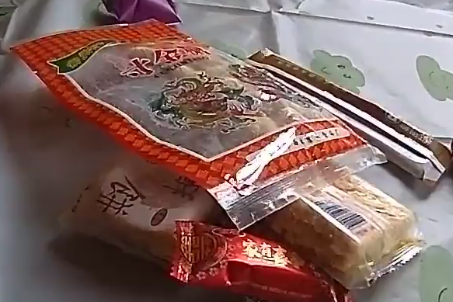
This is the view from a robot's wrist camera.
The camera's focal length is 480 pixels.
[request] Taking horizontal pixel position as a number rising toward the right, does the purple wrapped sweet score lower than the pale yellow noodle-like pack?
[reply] yes
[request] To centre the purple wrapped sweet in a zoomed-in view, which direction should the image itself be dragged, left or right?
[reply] right
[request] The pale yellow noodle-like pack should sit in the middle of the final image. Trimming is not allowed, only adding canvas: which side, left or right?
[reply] right
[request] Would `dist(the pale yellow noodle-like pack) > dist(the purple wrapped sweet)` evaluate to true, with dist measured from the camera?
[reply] no
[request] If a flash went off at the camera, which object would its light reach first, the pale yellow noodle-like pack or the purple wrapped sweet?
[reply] the pale yellow noodle-like pack
